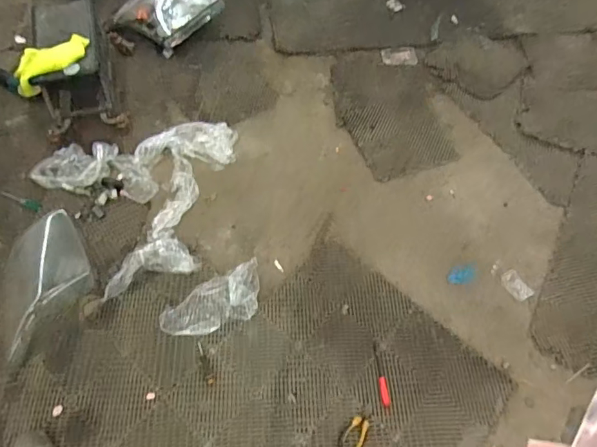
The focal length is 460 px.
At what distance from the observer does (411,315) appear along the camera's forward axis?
162.2cm

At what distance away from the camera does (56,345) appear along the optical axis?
151.1 centimetres

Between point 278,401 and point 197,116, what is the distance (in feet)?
4.189

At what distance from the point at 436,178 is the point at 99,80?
1437mm

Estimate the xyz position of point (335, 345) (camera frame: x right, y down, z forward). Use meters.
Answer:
(0.124, 0.408, 1.548)

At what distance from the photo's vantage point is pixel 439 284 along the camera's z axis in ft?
5.440

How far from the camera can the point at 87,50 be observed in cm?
178.4

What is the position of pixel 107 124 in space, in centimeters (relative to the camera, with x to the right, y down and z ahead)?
(-79.0, -41.1, 192.1)

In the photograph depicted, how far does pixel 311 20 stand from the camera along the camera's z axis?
8.014 ft

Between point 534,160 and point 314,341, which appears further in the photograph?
point 534,160

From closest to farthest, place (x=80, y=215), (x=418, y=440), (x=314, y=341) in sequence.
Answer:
(x=418, y=440)
(x=314, y=341)
(x=80, y=215)

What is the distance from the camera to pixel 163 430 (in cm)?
138.5

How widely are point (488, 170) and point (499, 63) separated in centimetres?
64.4

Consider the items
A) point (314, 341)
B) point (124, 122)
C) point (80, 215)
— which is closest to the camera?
point (314, 341)

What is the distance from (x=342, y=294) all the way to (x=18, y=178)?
135.9cm

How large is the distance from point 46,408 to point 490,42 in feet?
8.066

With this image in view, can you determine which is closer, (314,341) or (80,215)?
(314,341)

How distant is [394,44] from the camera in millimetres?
2420

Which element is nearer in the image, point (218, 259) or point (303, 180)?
point (218, 259)

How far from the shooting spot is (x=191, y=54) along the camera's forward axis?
7.377 ft

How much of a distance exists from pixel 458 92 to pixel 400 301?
114.8 cm

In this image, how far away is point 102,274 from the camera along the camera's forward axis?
5.389 feet

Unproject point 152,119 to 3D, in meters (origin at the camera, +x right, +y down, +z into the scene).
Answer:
(-0.640, -0.456, 2.029)
